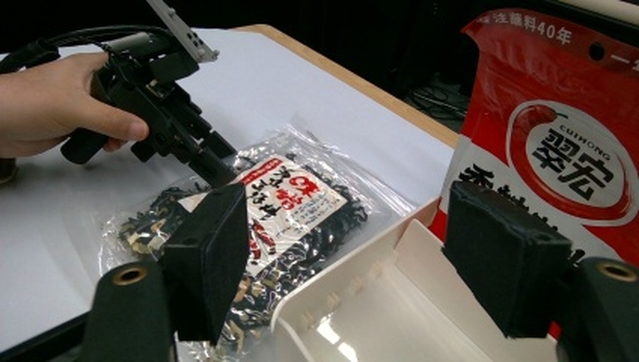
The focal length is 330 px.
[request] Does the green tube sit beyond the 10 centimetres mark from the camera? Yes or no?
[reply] This image doesn't seem to have a green tube in it.
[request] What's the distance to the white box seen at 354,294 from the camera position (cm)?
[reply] 26.3 centimetres
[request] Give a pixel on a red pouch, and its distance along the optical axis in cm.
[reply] 556,151, 18.9 centimetres
